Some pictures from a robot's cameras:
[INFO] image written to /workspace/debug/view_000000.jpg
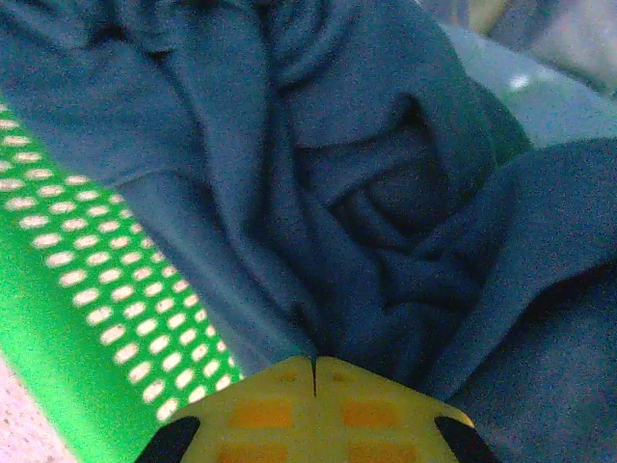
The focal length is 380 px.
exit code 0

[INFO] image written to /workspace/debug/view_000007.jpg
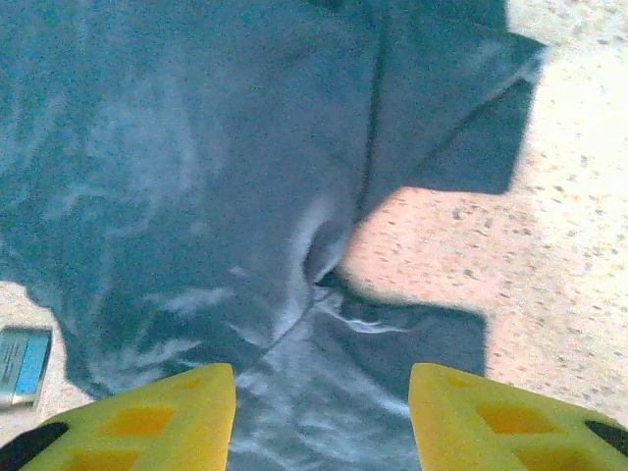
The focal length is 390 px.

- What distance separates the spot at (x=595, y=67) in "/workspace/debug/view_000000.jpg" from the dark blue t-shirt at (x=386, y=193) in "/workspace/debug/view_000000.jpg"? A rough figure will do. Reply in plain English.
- Straight line: 8 centimeters.
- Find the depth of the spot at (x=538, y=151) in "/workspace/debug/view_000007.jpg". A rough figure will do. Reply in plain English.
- 18 centimeters or so.
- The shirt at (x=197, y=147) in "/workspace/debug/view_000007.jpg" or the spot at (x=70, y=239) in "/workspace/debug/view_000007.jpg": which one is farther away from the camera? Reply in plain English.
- It would be the spot at (x=70, y=239) in "/workspace/debug/view_000007.jpg".
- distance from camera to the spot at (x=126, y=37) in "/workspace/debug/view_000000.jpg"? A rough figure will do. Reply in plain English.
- It's about 11 centimeters away.
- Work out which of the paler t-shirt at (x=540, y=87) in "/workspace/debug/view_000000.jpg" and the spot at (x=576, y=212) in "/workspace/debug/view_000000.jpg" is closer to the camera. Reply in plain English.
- That's the spot at (x=576, y=212) in "/workspace/debug/view_000000.jpg".
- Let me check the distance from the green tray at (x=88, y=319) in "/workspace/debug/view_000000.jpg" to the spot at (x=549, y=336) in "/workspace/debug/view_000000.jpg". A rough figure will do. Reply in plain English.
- 12 centimeters or so.
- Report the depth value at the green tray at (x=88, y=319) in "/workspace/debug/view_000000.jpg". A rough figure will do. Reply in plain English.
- Close to 11 centimeters.
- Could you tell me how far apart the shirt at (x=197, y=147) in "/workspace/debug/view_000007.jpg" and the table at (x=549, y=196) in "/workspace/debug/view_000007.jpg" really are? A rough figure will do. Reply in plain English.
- My estimate is 21 centimeters.
